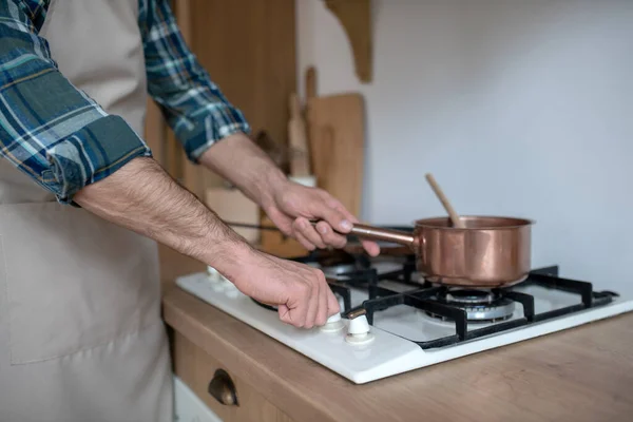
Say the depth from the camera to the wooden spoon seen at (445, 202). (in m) 1.196 meters
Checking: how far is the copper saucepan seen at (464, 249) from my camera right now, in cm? 107.5 centimeters
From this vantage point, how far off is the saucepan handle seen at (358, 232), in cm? 118.5 centimeters
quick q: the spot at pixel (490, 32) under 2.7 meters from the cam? Yep
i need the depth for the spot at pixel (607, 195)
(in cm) 123.7 centimeters
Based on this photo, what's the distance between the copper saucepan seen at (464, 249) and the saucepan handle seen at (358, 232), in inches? 6.6 inches
